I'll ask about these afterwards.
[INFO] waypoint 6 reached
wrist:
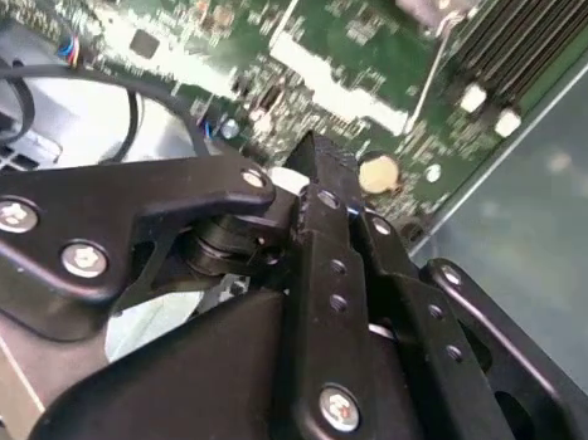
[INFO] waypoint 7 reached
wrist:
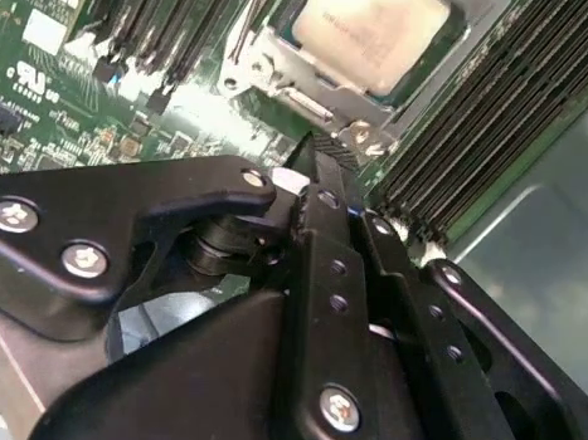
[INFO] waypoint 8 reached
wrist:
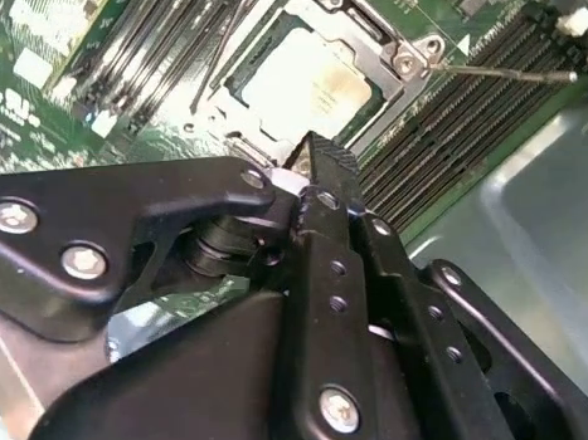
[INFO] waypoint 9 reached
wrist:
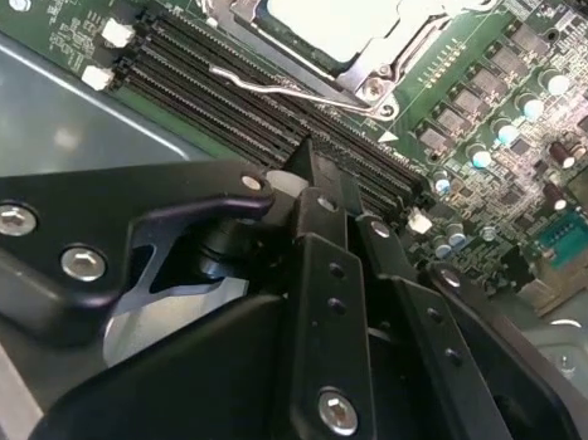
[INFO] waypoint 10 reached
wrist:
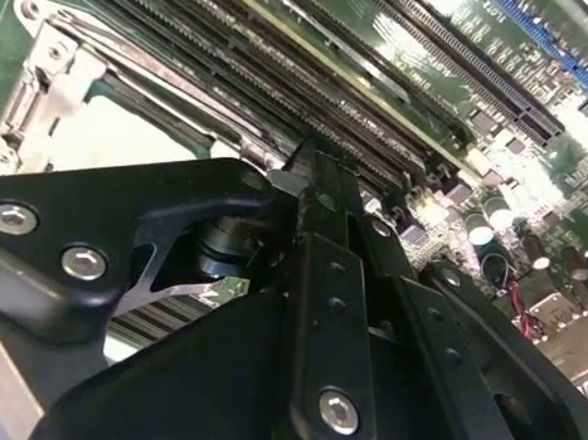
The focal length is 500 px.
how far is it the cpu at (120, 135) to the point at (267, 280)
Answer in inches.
3.2
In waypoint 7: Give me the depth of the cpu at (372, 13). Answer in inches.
6.6
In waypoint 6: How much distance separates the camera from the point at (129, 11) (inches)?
8.3
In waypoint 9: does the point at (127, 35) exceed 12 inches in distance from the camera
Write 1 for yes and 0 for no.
0
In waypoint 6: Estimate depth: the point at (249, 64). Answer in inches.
8.7
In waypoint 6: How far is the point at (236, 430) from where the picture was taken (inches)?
2.5
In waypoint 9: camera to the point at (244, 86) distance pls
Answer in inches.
8.1
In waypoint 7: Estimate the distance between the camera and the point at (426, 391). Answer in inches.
3.2
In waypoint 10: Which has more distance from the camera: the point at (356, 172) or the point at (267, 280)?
point at (356, 172)
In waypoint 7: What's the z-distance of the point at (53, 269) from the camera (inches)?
2.6
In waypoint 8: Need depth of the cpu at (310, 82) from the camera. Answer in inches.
8.1
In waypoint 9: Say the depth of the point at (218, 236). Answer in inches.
4.4
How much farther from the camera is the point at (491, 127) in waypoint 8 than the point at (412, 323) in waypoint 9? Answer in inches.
5.1
